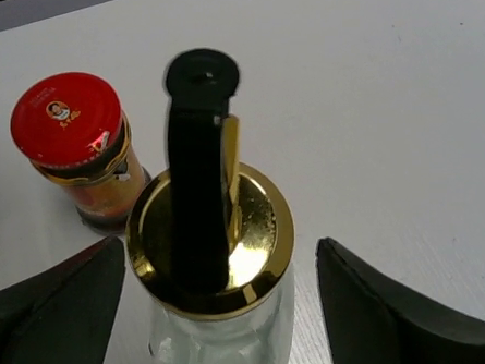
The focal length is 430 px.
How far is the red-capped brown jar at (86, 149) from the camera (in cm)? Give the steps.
Physical size ≈ 5.9 cm
Opposite edges: (53, 181), (124, 115)
Apparent size = √((124 - 53)² + (181 - 115)²) = 97 px
Depth = focal length × physical size / apparent size = 430 × 5.9 / 97 = 26.2 cm
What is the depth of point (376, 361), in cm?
8.9
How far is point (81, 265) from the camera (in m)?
0.111
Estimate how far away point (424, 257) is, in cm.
35.5
